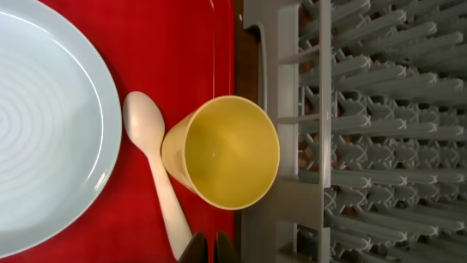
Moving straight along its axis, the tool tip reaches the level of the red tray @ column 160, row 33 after 20.2 centimeters.
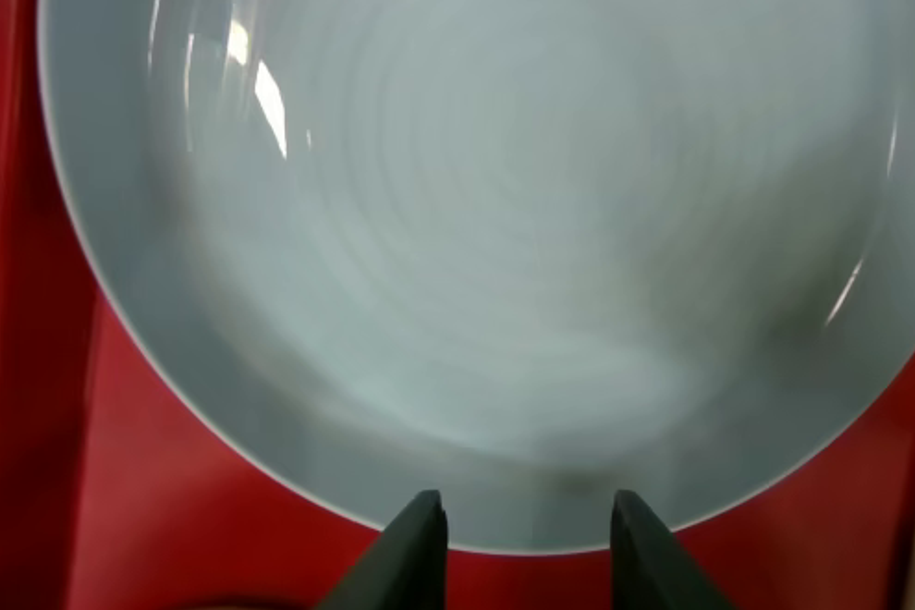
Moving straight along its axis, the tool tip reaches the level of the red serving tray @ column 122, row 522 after 3.7 centimeters.
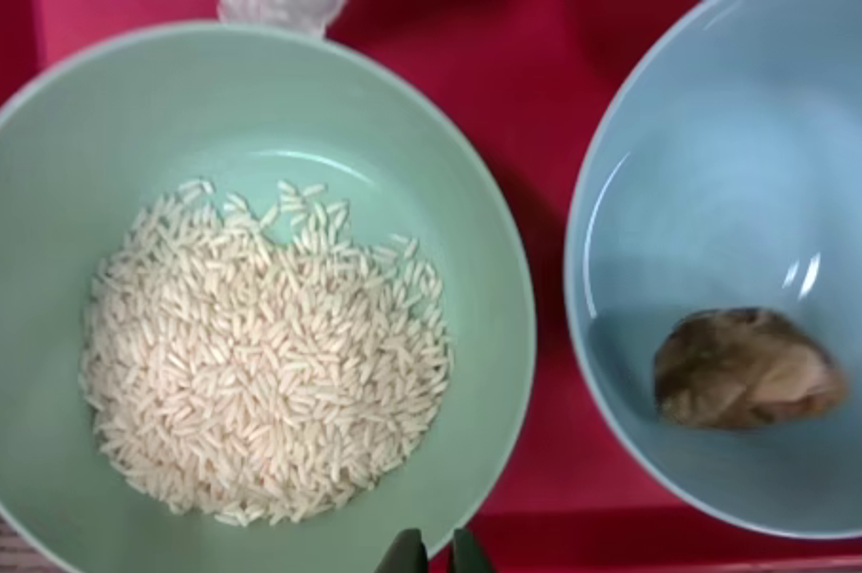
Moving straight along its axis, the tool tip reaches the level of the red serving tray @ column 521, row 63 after 10.6 centimeters.
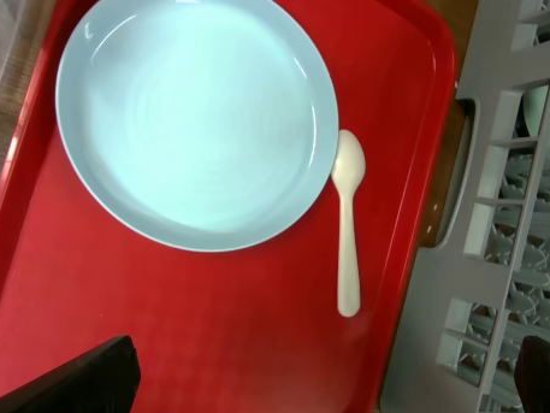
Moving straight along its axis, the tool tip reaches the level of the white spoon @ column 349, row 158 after 24.3 centimeters.
